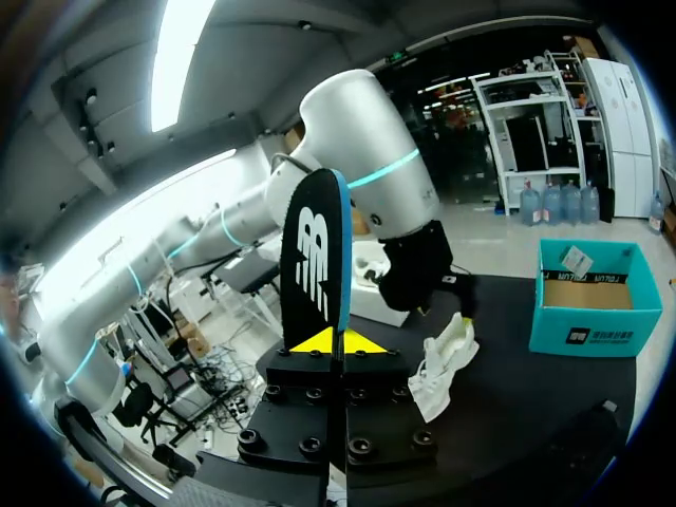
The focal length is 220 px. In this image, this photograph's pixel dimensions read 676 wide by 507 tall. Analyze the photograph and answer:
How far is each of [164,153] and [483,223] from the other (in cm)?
578.8

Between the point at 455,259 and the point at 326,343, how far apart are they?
2358 millimetres

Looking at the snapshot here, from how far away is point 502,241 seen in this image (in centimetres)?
196.6

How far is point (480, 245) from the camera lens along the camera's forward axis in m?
2.110

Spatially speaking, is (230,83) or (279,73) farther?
(279,73)

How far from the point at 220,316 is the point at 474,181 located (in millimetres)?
4504

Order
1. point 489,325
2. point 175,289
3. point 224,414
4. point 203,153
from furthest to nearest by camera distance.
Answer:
point 203,153 → point 175,289 → point 224,414 → point 489,325

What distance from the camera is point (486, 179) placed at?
2.744m

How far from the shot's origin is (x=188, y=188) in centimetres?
377.0

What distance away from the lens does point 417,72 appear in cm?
250.1

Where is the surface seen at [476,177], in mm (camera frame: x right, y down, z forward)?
(2118, -1096, 2861)

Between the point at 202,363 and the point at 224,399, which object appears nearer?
the point at 224,399

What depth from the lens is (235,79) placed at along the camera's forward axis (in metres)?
2.586

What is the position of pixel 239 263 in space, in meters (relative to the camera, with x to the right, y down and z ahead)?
(-1.042, 0.150, 2.162)

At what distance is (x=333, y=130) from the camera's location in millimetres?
201

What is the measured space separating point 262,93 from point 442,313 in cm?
491.5

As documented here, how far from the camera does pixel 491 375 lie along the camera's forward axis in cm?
36.7
